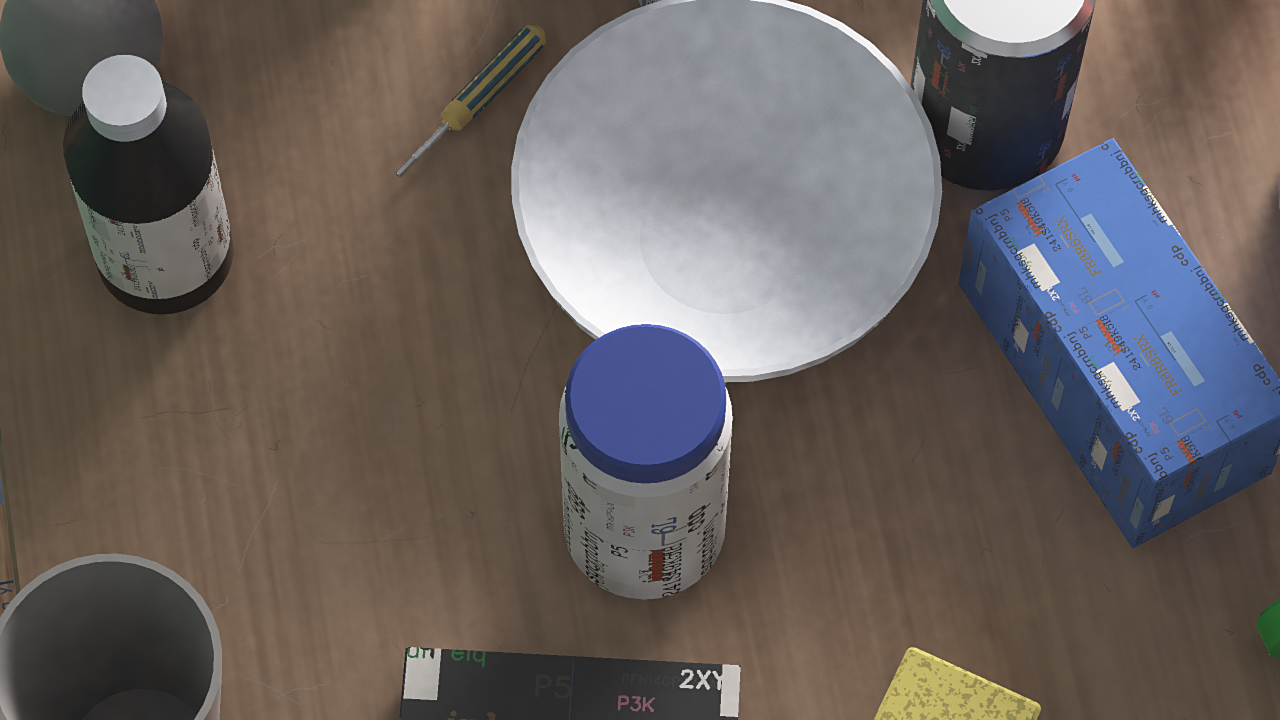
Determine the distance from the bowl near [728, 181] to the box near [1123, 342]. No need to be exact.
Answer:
0.2 metres
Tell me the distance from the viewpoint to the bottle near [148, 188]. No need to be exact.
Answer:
1.4 metres
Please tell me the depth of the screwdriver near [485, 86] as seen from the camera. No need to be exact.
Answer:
1.5 metres
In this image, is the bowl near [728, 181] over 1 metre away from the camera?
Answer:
yes
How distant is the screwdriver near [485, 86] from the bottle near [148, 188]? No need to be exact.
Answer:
0.2 metres
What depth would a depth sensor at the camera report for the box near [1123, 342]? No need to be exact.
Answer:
1.4 metres
